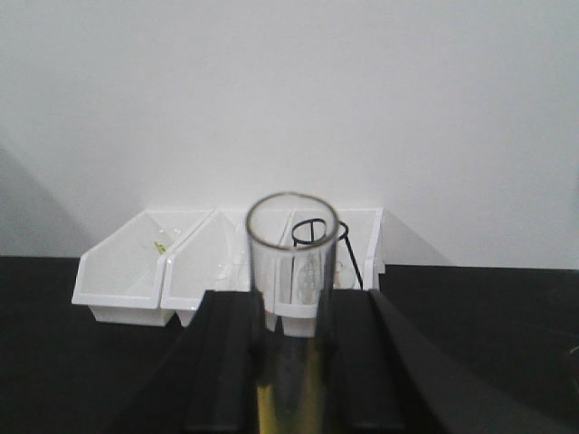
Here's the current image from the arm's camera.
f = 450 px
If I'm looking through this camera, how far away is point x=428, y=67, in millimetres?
654 mm from the camera.
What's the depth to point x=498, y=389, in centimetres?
Point x=498, y=389 sits about 52 cm away.
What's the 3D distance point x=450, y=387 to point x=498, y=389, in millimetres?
I'd say 530 mm.
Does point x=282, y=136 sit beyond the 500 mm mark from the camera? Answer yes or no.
Yes.
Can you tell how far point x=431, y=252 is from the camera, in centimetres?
The camera is 77 cm from point x=431, y=252.
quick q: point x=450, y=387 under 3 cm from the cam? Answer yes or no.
No.
